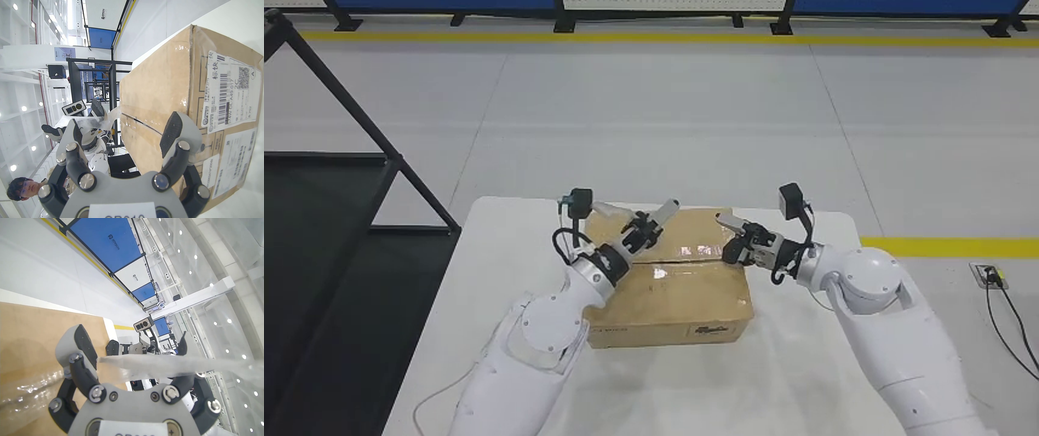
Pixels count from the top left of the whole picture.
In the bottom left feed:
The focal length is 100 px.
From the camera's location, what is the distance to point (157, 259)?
545.8cm

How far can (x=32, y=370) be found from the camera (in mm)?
117

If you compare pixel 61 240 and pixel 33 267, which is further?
pixel 61 240

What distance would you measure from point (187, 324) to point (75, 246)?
6.486m

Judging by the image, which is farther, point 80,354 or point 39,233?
point 39,233

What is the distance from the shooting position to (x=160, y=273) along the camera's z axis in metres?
5.686

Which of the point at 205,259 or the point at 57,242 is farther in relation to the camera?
the point at 205,259

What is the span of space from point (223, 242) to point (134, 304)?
418.8 cm

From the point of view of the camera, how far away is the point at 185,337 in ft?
0.342

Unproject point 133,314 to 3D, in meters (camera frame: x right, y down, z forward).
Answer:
(-0.021, -0.509, 3.979)

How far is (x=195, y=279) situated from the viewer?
5.298 m

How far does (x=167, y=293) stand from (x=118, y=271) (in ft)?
12.863

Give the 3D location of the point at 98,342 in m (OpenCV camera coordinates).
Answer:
(-0.092, 0.038, 0.250)

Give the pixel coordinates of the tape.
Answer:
(165,362)

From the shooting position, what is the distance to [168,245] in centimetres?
559.5

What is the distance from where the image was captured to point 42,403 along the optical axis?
0.113m

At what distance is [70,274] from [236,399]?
8774 millimetres

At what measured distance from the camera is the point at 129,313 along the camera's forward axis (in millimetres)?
3491
